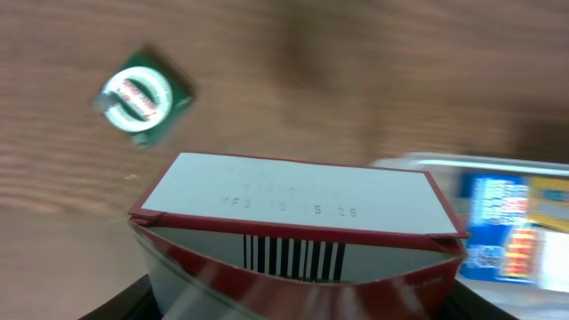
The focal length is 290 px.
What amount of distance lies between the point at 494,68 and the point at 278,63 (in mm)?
219

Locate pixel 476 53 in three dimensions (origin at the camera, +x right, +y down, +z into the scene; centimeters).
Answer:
(19.2, -10.8, 28.8)

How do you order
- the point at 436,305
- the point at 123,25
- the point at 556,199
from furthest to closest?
the point at 123,25, the point at 556,199, the point at 436,305

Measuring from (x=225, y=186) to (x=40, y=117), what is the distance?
12.51 inches

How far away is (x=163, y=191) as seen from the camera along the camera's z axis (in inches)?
2.55

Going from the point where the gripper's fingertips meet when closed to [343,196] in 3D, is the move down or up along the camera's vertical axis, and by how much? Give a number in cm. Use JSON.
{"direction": "up", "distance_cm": 2.6}

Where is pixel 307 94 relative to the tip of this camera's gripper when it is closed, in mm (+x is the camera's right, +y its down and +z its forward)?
(21, -99, 191)

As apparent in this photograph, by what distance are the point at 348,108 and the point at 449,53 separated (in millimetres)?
116

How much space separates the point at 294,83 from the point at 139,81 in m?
0.143

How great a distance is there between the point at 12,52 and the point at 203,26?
0.186 m

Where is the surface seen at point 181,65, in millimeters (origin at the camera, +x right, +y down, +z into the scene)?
(-103, -94, 282)

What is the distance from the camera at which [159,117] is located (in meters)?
0.260

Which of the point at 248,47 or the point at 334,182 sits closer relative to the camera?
the point at 334,182

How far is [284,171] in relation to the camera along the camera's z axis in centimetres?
7.4

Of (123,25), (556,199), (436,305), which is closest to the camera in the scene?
(436,305)

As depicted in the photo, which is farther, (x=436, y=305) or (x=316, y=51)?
(x=316, y=51)

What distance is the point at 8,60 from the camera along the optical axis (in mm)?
278

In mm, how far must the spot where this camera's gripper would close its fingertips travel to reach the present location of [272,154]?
199

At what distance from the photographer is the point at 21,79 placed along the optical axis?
0.916ft

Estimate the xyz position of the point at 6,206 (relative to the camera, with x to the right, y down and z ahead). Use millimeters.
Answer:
(-280, 46, 286)

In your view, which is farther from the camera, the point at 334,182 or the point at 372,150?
the point at 372,150

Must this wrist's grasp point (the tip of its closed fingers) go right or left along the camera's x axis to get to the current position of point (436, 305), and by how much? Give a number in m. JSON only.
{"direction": "right", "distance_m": 0.033}

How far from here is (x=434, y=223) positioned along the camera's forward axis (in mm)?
61

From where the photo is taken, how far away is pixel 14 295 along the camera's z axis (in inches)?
11.47

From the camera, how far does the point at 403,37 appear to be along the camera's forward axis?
11.23 inches

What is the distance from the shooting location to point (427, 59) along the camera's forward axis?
28.7 cm

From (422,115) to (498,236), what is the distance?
0.134 metres
